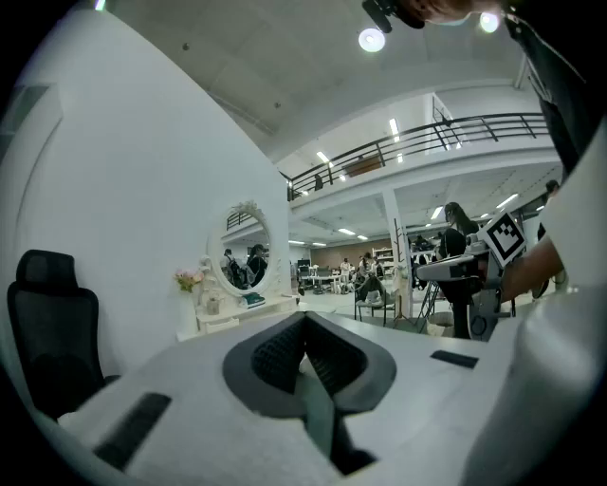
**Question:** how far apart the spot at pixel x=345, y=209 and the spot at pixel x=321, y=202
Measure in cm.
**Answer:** It comes to 71.7 centimeters.

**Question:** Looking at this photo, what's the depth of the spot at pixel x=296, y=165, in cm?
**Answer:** Approximately 510.4 centimeters.

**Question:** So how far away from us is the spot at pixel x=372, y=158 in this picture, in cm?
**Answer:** I'd estimate 282.2 centimeters.

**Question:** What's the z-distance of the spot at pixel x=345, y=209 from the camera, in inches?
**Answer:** Close to 144.7 inches.

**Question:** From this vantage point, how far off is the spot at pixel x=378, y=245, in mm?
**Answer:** Maybe 5146 millimeters.

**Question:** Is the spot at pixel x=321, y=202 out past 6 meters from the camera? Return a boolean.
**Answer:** false

